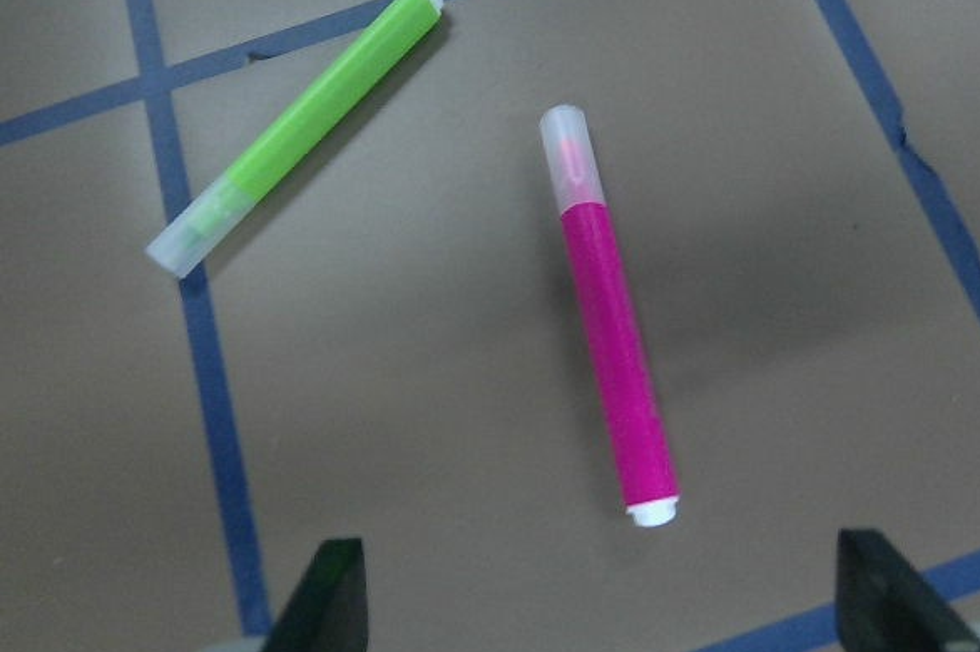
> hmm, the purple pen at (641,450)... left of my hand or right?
Right
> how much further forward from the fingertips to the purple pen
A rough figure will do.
~7 centimetres
